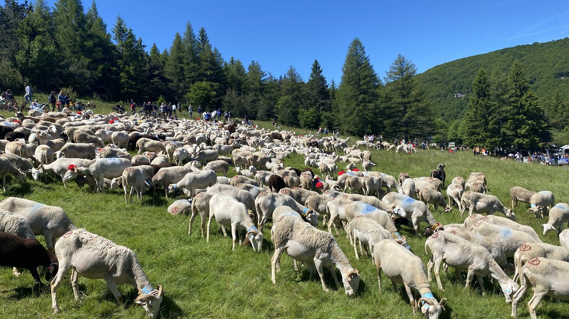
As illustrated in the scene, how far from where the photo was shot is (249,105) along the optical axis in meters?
74.9

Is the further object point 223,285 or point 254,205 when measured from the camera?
point 254,205

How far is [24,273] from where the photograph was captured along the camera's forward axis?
7.21 m

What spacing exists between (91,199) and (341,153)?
2826cm

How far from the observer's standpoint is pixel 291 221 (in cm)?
857

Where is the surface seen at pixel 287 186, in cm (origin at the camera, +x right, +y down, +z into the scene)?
(17, 146, 1664)

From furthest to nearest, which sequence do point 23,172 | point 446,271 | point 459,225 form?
point 23,172 > point 459,225 > point 446,271

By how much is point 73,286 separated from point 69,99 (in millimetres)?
41723

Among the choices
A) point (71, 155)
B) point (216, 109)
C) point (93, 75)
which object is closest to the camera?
point (71, 155)

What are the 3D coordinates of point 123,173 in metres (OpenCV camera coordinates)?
(-6.81, 0.58, 13.04)

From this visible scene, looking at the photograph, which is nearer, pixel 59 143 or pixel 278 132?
pixel 59 143

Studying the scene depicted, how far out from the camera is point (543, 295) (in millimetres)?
7105

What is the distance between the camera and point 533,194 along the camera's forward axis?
1728 cm

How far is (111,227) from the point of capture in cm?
1021

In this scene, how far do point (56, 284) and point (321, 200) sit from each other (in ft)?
31.1

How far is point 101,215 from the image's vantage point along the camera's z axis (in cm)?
1109

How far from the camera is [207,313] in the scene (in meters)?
6.60

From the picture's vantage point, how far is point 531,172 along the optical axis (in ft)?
93.3

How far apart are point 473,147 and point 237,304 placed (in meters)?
82.4

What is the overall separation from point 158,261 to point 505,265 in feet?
33.6

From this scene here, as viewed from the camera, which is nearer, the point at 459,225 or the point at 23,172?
the point at 459,225

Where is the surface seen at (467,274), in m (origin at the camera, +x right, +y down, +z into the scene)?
(5.41, 3.41, 9.09)

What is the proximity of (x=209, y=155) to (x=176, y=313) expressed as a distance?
15316mm
